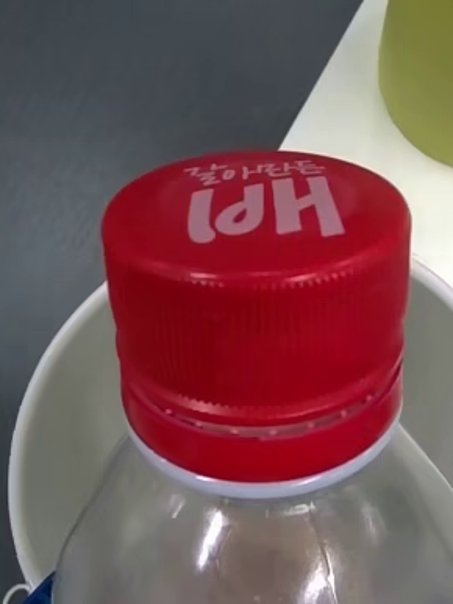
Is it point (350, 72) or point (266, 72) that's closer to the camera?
Point (350, 72).
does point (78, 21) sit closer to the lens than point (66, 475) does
No.
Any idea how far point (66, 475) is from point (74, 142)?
1.07 m.
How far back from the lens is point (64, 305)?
1.23 m.
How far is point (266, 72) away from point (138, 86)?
0.25 m.
